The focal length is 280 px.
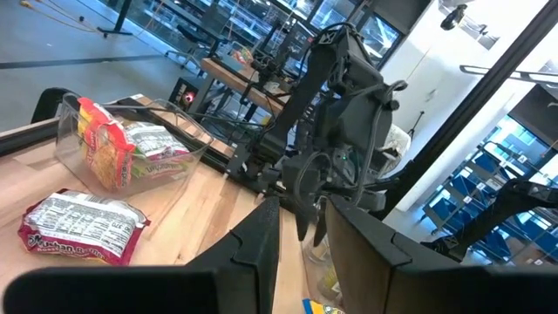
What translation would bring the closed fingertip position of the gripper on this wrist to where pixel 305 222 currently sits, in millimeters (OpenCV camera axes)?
(27, 76, 318)

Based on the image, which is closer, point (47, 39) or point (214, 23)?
point (47, 39)

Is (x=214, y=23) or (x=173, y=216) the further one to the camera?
(x=214, y=23)

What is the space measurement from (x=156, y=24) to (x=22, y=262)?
14.268ft

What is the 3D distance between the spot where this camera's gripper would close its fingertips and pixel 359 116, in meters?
0.24

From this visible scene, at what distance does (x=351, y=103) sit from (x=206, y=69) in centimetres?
175.2

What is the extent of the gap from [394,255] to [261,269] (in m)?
0.03

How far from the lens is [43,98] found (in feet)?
1.84

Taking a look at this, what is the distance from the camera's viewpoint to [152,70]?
3.52 m

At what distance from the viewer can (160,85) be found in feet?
10.81

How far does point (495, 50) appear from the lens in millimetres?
3906

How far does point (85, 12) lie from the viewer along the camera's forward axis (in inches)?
146.43

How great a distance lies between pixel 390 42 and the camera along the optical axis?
13.706 feet

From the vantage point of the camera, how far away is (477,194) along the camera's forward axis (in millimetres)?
4167

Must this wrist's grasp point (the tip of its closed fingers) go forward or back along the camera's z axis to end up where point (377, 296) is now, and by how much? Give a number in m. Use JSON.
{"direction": "back", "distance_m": 0.045}

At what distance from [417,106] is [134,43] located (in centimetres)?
430.4

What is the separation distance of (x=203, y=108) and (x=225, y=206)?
2.03 meters

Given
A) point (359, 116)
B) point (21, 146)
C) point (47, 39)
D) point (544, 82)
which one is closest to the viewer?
point (359, 116)

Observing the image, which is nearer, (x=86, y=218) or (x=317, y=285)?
(x=86, y=218)

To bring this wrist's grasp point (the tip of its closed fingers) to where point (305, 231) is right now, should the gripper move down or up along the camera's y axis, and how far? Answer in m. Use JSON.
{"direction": "down", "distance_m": 0.091}

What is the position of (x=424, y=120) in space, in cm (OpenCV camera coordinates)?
(224.7, -61.2, 440.2)

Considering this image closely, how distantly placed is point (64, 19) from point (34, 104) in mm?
2056

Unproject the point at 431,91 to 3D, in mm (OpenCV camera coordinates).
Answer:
(2282, -1043, 4258)

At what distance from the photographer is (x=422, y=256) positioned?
62mm

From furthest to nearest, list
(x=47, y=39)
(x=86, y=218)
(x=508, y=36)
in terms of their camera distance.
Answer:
(x=508, y=36) → (x=47, y=39) → (x=86, y=218)

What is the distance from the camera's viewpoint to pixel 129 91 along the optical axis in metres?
2.70

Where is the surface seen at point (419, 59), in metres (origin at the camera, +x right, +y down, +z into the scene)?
(2.062, -1.484, 4.157)
